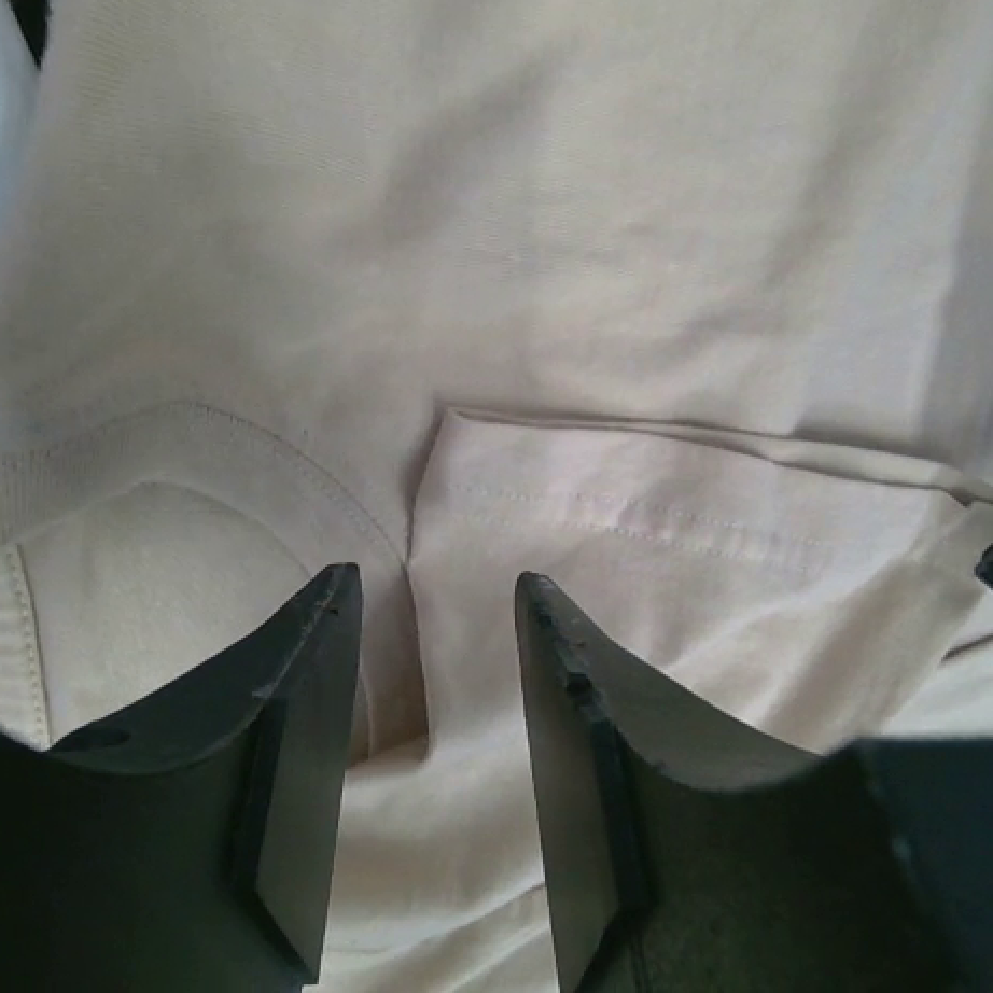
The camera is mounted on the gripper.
The distance from the gripper fingertips to the tan t-shirt near (634, 281) is what (cm)?
=> around 7.8 cm
